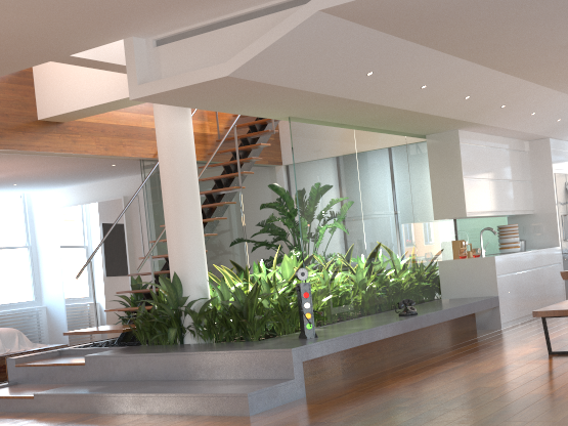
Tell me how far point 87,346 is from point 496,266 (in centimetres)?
456

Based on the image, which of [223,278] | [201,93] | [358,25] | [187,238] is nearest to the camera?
[358,25]

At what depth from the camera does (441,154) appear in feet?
34.4

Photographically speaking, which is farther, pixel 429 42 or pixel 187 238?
pixel 187 238

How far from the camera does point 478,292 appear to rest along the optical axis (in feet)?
33.6

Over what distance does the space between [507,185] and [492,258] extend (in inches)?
67.2

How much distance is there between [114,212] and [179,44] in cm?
624

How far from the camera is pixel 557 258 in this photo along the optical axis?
12.1m

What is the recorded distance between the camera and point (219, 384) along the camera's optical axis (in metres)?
6.54

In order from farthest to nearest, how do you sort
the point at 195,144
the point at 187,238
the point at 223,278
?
the point at 195,144
the point at 223,278
the point at 187,238

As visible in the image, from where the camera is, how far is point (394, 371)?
294 inches

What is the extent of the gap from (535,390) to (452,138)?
4.93 meters

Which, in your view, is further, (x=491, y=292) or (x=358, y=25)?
(x=491, y=292)

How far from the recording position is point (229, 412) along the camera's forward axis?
19.8ft

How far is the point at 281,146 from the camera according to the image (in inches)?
485

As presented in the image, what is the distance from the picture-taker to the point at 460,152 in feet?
34.0

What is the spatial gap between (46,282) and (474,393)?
28.7ft

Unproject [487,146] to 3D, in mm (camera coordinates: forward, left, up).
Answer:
(11166, -2461, 790)

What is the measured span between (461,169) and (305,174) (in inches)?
109

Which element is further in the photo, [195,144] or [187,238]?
[195,144]

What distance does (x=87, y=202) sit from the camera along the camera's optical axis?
41.6 feet

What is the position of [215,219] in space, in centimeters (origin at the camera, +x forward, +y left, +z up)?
(948, 72, -7)

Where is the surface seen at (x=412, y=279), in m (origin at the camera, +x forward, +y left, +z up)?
(9.91, -1.40, -0.72)
